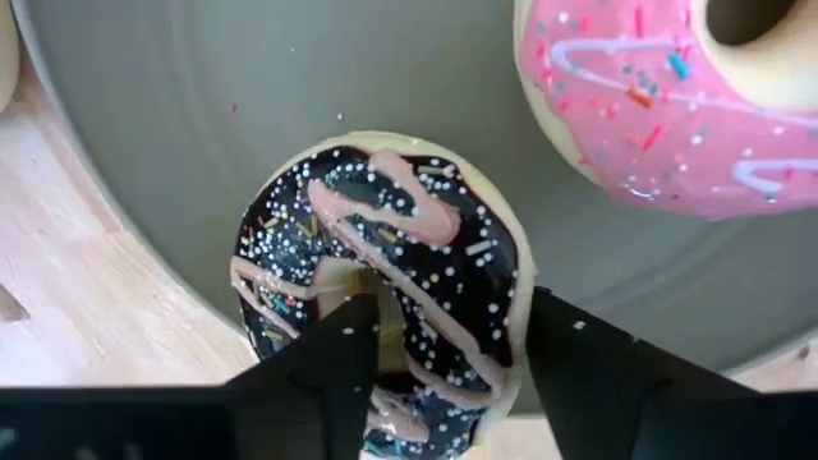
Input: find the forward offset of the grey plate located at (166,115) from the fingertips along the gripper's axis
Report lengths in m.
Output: 0.02 metres
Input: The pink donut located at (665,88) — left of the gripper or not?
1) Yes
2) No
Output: 2)
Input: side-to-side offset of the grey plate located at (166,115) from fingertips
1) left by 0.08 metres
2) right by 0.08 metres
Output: 1)
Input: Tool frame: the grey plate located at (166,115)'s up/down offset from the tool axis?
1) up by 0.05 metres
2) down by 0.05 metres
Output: 1)
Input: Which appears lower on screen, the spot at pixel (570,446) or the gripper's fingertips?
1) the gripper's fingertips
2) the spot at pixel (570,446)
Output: 2)
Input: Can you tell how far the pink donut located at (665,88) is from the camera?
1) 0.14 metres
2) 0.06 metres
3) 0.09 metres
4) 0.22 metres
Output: 2)
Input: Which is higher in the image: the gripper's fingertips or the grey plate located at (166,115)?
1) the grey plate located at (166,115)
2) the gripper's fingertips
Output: 1)
